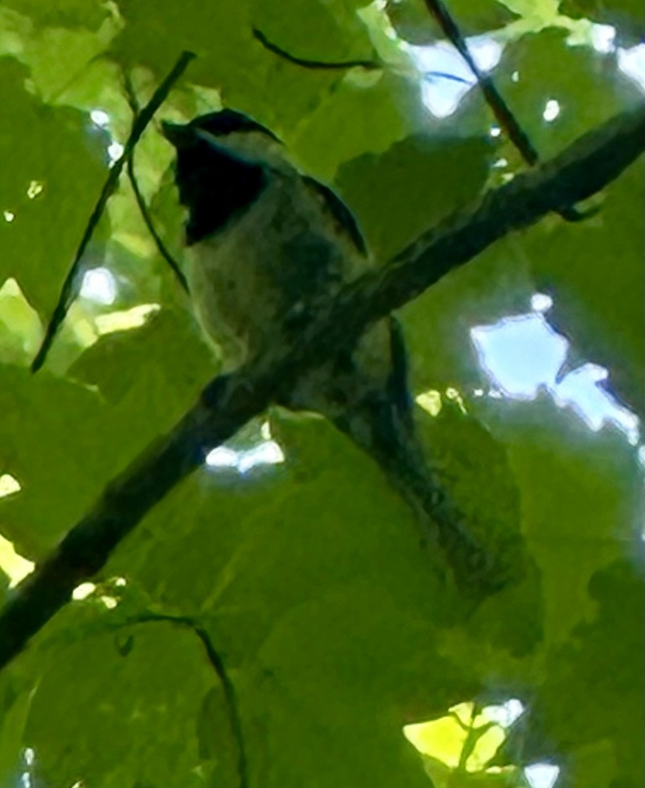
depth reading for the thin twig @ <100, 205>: 50cm.
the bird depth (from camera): 53cm.
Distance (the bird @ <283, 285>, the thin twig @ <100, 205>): 5cm.
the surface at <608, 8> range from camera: 48cm.
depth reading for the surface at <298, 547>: 47cm.
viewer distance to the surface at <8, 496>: 50cm.
